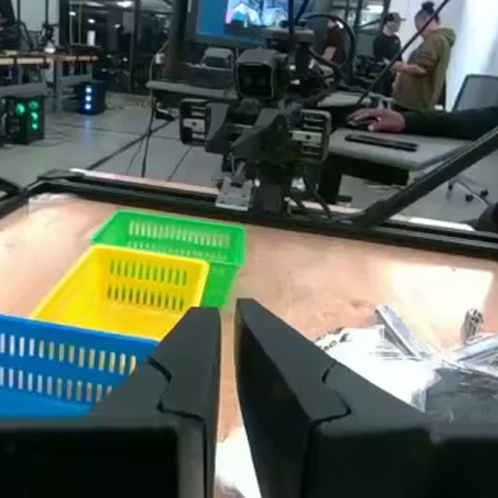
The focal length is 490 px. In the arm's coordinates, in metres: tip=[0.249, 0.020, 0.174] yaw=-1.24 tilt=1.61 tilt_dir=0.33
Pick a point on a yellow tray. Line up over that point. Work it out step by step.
Yellow tray: pixel (129, 290)
Where the gripper would land: below the picture
Error right in the picture: about -0.043 m
Error up in the picture: about 0.332 m
Picture right, in the arm's axes = (cos(yaw), sin(yaw)) = (cos(-1.24), sin(-1.24)) = (0.325, -0.946)
Picture up, in the arm's axes = (-sin(yaw), cos(yaw)) = (0.946, 0.325)
Move = error right * picture right + error up * picture up = -0.043 * (0.325, -0.946) + 0.332 * (0.946, 0.325) = (0.300, 0.149) m
New position = tip + move = (0.249, 0.020) + (0.300, 0.149) = (0.549, 0.169) m
Length of the move = sqrt(0.300^2 + 0.149^2) = 0.335 m
Already lined up (within 0.02 m)? 0.335 >= 0.02, so no
